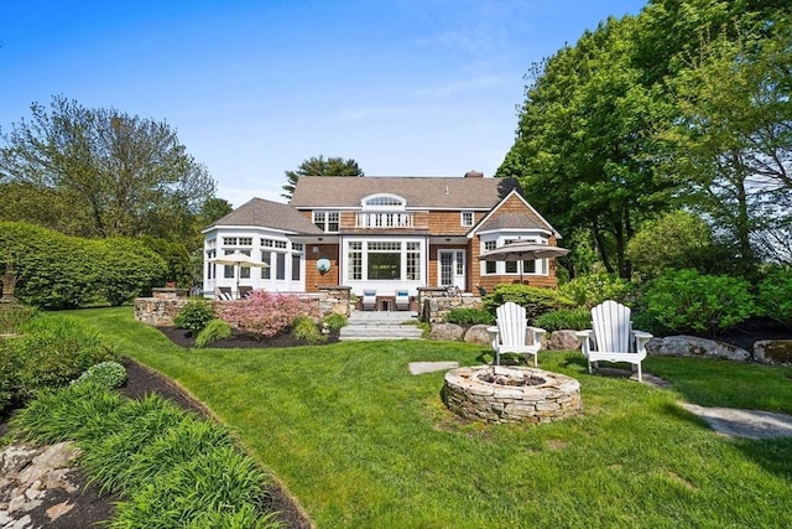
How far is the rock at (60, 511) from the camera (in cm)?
328.2
